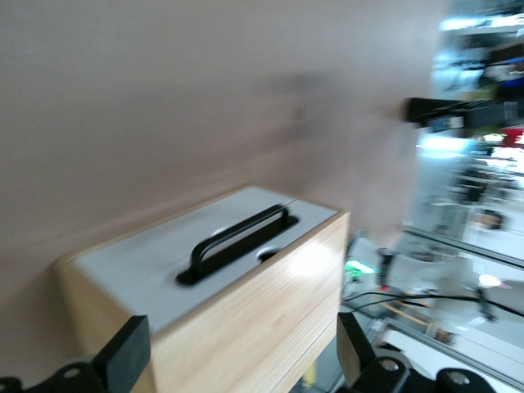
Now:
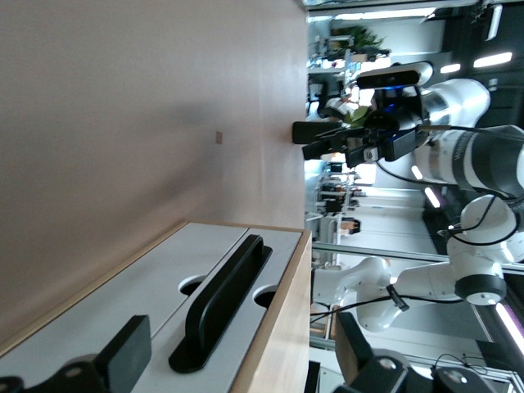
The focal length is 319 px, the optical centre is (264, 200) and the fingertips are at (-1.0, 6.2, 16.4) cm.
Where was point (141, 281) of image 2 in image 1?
[192, 224]
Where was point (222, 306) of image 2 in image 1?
[229, 252]
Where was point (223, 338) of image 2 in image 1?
[217, 273]
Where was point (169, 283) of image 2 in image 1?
[209, 230]
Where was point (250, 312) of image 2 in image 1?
[248, 262]
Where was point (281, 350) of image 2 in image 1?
[270, 298]
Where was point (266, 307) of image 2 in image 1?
[261, 262]
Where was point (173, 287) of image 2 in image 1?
[209, 233]
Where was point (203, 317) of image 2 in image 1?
[207, 255]
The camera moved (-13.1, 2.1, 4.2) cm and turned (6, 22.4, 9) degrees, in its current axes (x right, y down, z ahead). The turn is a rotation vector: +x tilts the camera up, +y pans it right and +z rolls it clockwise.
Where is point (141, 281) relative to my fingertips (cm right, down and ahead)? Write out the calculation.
In image 1: (192, 224)
Lens distortion: small
Corrected for the turn = (192, 224) rotated by (-6, -22.4, -9) degrees = (46, 291)
Disparity in x = 46 - 141 = -95 px
Pixels from centre = 46 - 264 = -218 px
Depth = (focal length * move right - pixels from centre * move ahead) / disparity = (319 * (-13.1) - (-218) * 4.2) / (-95) = (-4178.9 - (-915.6)) / (-95) = -3263.3 / (-95) = 34.4 cm
Right of the camera: about -13.4 cm
Down from the camera: about 8.8 cm
Offset = (right, down, depth) - fingertips = (-13.4, 8.8, 34.4) - (-1.0, 6.2, 16.4) = (-12.4, 2.6, 18.0) cm
Between the fingers? no
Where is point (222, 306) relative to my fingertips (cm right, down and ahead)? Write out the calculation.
In image 1: (229, 252)
Lens distortion: small
Corrected for the turn = (229, 252) rotated by (-6, -22.4, -9) degrees = (101, 313)
Disparity in x = 101 - 222 = -121 px
Pixels from centre = 101 - 264 = -163 px
Depth = (focal length * move right - pixels from centre * move ahead) / disparity = (319 * (-13.1) - (-163) * 4.2) / (-121) = (-4178.9 - (-684.6)) / (-121) = -3494.3 / (-121) = 28.9 cm
Right of the camera = (x - centre x) * depth / focal length = (222 - 264) * 28.9 / 319 = -3.8 cm
Down from the camera = (y - centre y) * depth / focal length = (306 - 200) * 28.9 / 319 = 9.6 cm
Offset = (right, down, depth) - fingertips = (-3.8, 9.6, 28.9) - (-1.0, 6.2, 16.4) = (-2.8, 3.4, 12.5) cm
Between the fingers? no
